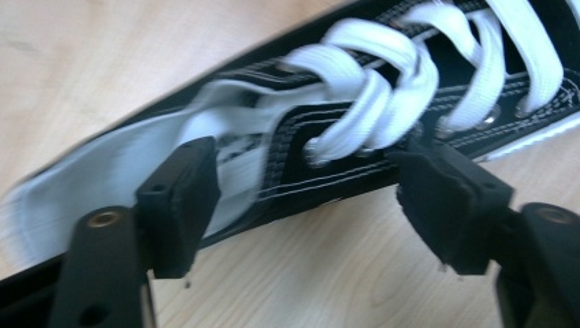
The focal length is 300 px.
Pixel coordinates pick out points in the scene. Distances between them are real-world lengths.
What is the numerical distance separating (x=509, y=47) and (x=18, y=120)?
0.255 metres

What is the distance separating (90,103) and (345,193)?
0.152 meters

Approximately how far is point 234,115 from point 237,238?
69 mm

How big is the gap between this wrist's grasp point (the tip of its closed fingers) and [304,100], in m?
0.026

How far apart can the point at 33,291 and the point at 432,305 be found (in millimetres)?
161

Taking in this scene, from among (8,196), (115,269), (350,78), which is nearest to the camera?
(115,269)

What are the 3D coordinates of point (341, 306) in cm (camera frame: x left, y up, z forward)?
(-2.7, -7.5, 15.5)

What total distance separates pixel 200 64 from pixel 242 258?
109mm

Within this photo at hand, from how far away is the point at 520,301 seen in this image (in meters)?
0.063

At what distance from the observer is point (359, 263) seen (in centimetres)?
15.4

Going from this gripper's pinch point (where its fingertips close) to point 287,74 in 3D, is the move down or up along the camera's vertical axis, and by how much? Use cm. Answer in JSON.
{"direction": "up", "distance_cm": 3.2}

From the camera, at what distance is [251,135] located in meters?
0.128

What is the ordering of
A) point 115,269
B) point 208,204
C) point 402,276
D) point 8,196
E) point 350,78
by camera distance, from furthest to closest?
point 8,196 → point 402,276 → point 350,78 → point 208,204 → point 115,269

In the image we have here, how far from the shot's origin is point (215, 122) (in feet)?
0.406

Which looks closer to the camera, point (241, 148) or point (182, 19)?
point (241, 148)

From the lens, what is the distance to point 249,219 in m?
0.131

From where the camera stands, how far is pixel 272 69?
122mm

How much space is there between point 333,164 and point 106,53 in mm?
145

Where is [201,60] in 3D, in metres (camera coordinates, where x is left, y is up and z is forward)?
(0.049, 0.057, 0.164)

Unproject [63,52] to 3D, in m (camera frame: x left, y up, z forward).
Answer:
(0.132, 0.065, 0.171)

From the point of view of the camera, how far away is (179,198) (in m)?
0.074

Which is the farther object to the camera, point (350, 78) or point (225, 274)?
point (225, 274)

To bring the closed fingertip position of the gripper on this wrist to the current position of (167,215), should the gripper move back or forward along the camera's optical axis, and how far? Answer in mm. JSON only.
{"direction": "back", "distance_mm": 35}

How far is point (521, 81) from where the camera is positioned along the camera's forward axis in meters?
0.120

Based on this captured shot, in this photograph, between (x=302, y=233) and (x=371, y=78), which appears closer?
(x=371, y=78)

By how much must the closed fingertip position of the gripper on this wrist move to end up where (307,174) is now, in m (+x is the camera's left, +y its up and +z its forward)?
(-0.003, -0.009, 0.023)

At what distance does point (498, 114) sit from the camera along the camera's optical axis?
0.409ft
